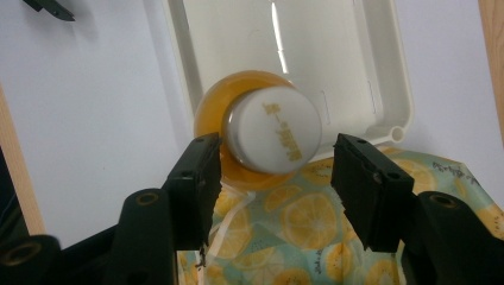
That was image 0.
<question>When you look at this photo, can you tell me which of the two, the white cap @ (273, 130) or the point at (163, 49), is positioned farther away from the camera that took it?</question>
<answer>the point at (163, 49)</answer>
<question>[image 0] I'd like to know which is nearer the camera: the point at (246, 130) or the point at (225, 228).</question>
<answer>the point at (246, 130)</answer>
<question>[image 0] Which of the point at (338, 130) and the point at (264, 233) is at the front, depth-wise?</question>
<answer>the point at (264, 233)</answer>
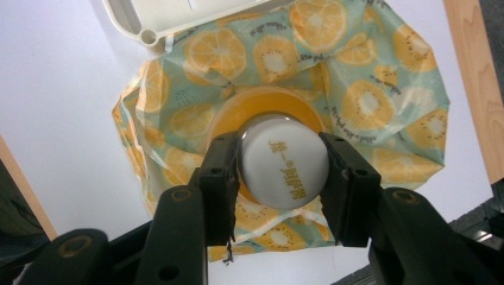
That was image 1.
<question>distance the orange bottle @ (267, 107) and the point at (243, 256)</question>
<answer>22.2 cm</answer>
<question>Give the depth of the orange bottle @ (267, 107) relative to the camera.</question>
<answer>13.4 cm</answer>
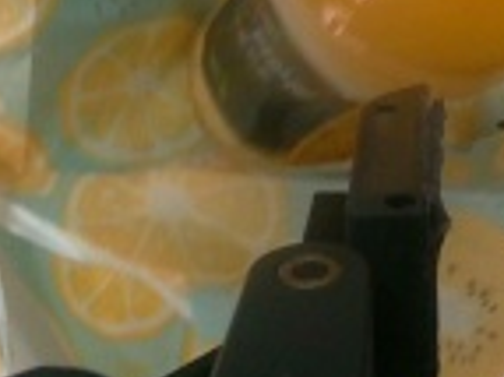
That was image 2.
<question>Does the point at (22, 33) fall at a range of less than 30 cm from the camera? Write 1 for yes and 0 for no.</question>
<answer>1</answer>
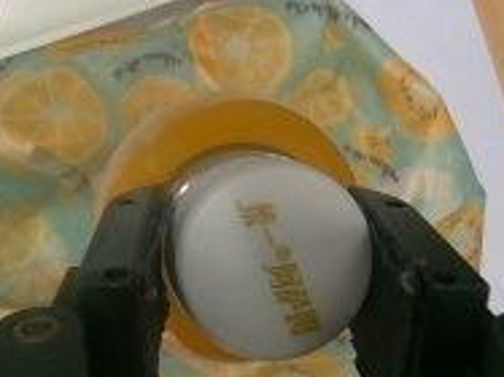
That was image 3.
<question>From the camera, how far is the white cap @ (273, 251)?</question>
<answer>9.1 cm</answer>
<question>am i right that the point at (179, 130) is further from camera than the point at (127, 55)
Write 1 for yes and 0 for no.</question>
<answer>0</answer>
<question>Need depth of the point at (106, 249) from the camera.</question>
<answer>8.3 cm</answer>
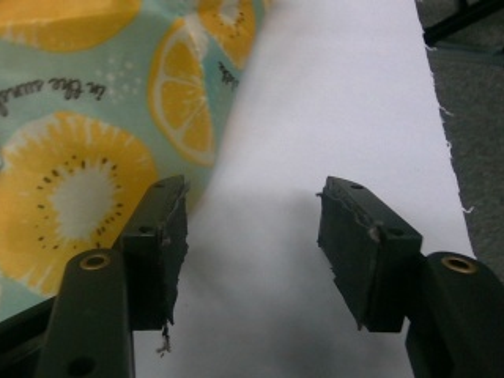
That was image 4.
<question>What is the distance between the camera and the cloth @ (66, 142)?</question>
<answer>8.4 cm</answer>
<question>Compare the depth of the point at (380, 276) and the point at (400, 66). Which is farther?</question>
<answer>the point at (400, 66)</answer>
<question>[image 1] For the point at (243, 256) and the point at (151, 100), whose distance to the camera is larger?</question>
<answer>the point at (243, 256)</answer>
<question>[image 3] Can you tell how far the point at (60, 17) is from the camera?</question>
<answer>29.9 cm</answer>
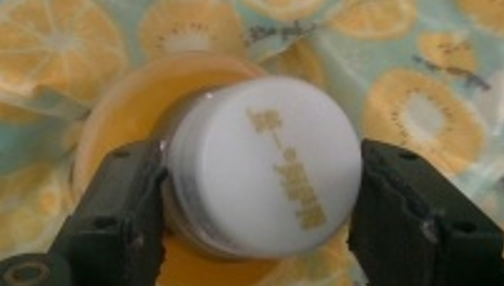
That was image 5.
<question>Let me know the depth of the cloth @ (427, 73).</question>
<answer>22.5 cm</answer>
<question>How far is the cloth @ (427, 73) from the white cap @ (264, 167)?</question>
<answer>15.5 cm</answer>
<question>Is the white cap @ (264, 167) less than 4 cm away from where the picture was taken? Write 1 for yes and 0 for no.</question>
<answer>0</answer>
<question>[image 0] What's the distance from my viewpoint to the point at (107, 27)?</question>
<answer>22.7 cm</answer>
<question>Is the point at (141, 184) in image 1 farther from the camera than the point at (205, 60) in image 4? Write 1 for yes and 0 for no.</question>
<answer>1</answer>
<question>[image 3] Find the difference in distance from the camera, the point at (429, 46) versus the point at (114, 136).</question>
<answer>14.1 cm</answer>
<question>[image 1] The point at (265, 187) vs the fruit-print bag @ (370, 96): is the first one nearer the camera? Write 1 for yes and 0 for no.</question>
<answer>1</answer>
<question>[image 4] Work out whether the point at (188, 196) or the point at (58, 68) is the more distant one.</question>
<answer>the point at (188, 196)</answer>
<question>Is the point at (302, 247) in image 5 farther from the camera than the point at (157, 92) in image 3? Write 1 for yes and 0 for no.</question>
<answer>0</answer>
